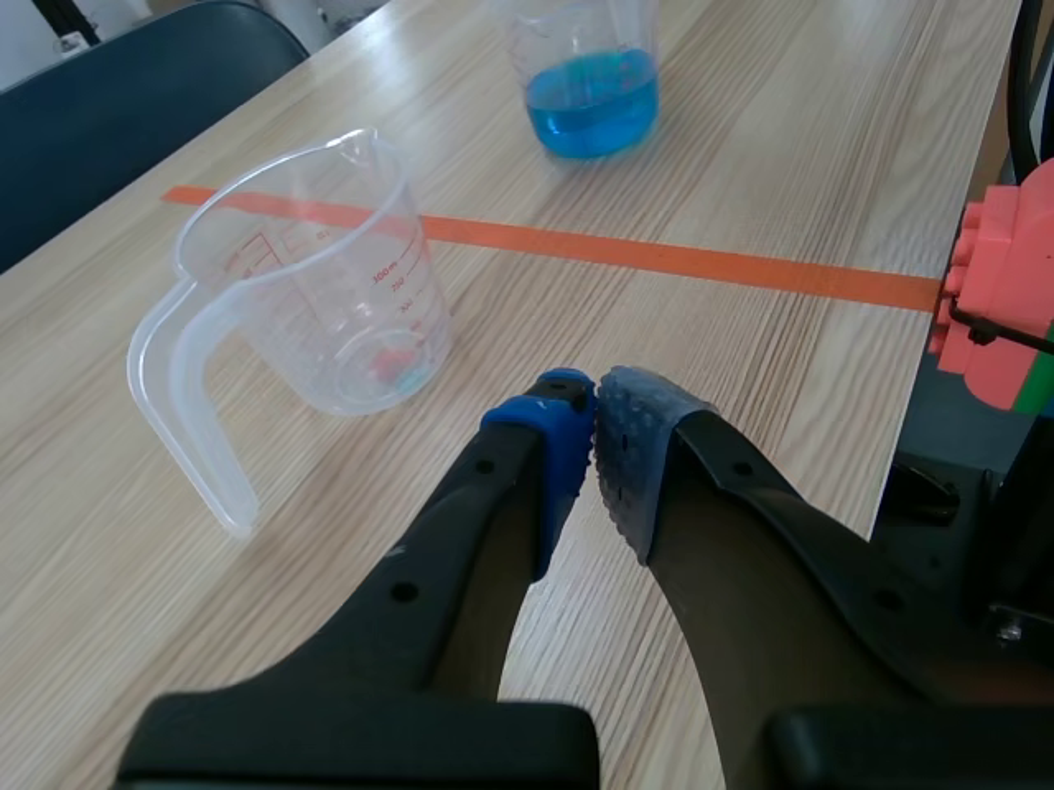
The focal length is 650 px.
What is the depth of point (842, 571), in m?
0.07
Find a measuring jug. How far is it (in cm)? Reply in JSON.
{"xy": [331, 311], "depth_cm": 22.9}
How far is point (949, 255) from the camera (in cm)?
26.5
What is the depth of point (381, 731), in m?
0.05
